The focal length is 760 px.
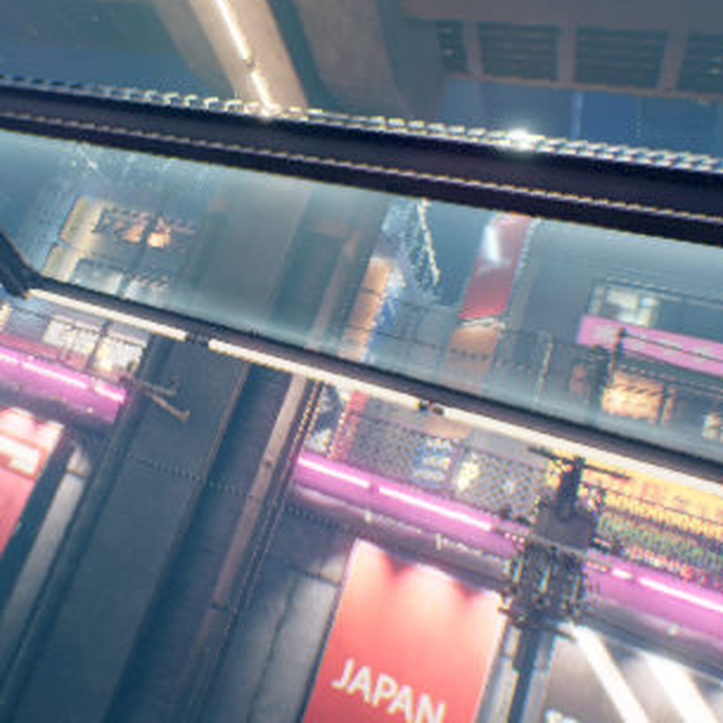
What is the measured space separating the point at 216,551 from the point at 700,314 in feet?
65.9

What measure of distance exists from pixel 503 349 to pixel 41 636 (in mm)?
18685

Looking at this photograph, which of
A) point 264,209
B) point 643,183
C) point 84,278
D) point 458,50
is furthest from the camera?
point 84,278

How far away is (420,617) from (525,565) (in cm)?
465

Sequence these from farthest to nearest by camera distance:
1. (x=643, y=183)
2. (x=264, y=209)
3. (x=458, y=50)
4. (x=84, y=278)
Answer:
(x=84, y=278)
(x=458, y=50)
(x=264, y=209)
(x=643, y=183)

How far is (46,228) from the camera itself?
119 feet

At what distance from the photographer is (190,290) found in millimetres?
15058

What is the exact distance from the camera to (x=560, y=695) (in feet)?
43.8

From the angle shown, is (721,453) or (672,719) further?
(721,453)

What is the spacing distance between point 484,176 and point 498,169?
8cm

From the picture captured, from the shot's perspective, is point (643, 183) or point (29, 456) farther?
point (29, 456)

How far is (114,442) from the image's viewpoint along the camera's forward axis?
14.3 metres

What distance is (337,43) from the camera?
41.9 ft

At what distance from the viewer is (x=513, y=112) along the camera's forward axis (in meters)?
44.0

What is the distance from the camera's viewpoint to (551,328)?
27.5m

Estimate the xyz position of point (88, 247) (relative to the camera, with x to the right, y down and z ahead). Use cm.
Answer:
(-1354, -564, 3541)

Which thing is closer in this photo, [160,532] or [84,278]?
[160,532]

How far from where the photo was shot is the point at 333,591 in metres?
15.0

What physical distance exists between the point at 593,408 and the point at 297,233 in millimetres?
6048

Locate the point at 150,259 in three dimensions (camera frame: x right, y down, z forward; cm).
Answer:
(-1008, -487, 3452)

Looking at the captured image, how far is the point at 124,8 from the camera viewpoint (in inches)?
689

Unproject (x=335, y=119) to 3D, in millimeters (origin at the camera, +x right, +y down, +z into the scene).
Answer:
(-587, -4915, 15122)

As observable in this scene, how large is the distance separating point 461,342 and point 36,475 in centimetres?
1748
